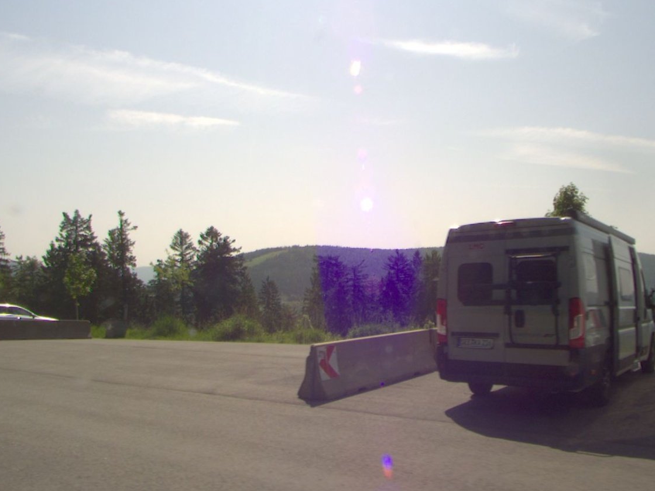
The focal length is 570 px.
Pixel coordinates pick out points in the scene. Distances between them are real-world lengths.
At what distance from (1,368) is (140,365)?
114 inches

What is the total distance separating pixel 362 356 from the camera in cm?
965

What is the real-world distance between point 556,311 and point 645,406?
236 centimetres

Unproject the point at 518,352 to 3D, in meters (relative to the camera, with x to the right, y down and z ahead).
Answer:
(2.48, 1.32, 7.18)

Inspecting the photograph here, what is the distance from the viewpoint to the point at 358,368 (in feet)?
31.1

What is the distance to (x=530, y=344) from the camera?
279 inches

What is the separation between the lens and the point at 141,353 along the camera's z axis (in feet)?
53.3

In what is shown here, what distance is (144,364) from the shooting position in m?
13.4

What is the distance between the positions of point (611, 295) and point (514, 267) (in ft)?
6.17

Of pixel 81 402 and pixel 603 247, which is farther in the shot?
pixel 81 402

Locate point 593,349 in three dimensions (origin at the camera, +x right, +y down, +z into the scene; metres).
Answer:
(3.42, 1.27, 7.06)

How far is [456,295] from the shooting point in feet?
25.6

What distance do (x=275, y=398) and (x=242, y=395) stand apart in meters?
0.61

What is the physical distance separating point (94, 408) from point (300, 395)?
2.91 m

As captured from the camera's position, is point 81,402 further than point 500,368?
Yes

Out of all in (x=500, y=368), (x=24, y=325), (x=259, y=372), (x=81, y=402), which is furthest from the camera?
(x=24, y=325)

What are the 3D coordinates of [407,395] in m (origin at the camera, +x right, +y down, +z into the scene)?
(1.24, 2.25, 8.74)

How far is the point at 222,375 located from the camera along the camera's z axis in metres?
11.5

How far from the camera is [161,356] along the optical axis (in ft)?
50.4

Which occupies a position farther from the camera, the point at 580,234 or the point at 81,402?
the point at 81,402

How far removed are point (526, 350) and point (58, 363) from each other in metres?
11.2

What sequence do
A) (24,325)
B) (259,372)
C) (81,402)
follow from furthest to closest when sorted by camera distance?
(24,325) > (259,372) > (81,402)

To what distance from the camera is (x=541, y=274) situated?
23.4 feet
